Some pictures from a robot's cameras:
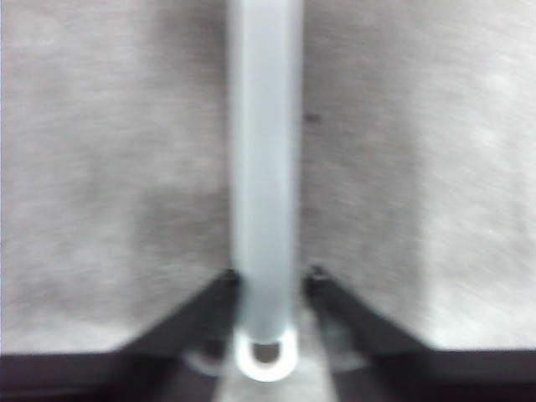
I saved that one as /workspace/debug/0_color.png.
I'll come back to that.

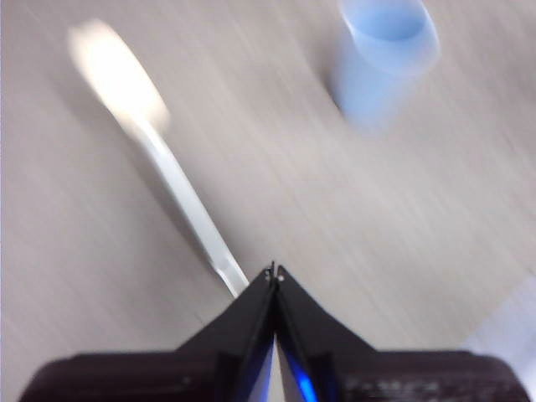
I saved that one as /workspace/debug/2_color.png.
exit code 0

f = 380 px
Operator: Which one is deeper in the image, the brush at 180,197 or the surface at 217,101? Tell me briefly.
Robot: The surface at 217,101, it's more distant.
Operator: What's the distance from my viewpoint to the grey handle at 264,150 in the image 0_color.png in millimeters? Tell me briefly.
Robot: 124 mm from the camera.
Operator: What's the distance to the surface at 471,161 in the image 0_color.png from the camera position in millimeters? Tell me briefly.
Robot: The surface at 471,161 in the image 0_color.png sits about 140 mm away.
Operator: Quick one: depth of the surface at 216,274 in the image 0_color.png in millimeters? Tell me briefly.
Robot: It's roughly 133 mm from the lens.
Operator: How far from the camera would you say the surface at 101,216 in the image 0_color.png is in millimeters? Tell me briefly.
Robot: Close to 132 mm.
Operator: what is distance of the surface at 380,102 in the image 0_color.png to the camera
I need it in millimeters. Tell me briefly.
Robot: About 139 mm.
